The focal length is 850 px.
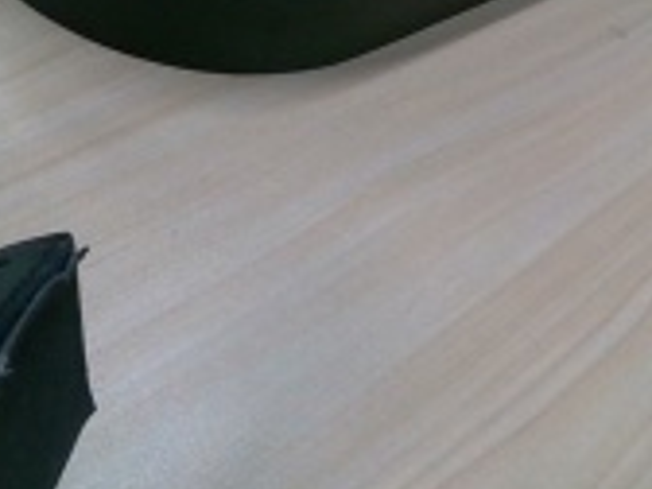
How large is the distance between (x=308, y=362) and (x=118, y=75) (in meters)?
0.089

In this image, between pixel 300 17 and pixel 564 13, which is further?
pixel 564 13

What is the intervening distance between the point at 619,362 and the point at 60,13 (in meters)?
0.162

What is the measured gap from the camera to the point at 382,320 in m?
0.190

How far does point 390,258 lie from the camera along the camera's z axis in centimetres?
20.0

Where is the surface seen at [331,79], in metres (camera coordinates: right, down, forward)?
(0.001, -0.045, 0.230)

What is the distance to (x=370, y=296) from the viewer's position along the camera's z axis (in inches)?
7.57

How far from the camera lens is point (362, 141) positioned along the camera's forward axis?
0.220m

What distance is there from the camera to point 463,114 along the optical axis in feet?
0.775

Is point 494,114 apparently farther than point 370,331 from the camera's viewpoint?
Yes

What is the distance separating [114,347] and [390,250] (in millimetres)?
69

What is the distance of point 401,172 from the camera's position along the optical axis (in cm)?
21.7

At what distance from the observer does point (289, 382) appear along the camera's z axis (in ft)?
0.573

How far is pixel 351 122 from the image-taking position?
0.223 m

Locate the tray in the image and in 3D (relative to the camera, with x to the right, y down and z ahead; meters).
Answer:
(316,25), at (-0.003, -0.056, 0.215)

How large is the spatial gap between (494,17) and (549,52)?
2.0 centimetres

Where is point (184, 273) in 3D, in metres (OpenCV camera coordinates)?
(-0.031, 0.006, 0.182)

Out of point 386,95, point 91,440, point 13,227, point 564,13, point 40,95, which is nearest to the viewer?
point 91,440
